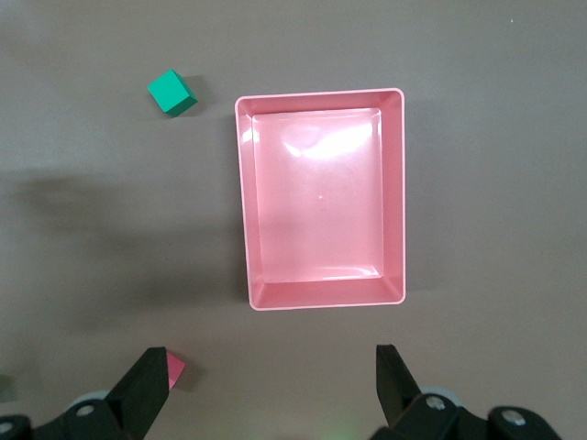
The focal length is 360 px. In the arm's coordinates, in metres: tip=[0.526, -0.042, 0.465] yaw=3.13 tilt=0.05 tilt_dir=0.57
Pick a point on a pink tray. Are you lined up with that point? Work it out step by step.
Pink tray: pixel (393, 202)
Where the gripper would land: (297, 217)
Gap right in the image ≈ 0.157 m
Gap up in the image ≈ 0.031 m
Image right, in the arm's axes = (cos(yaw), sin(yaw)) = (cos(3.13), sin(3.13)) = (-1.000, 0.012)
Image up, in the arm's axes = (-sin(yaw), cos(yaw)) = (-0.012, -1.000)
Move = gap right × image right + gap up × image up = 0.157 × (-1.000, 0.012) + 0.031 × (-0.012, -1.000) = (-0.157, -0.029) m
Target = tip + move = (0.526, -0.042) + (-0.157, -0.029) = (0.369, -0.071) m
Length of the move = √((-0.157)² + (-0.029)²) = 0.160 m
Lined up (within 0.02 m)? 0.160 ≥ 0.02, so no
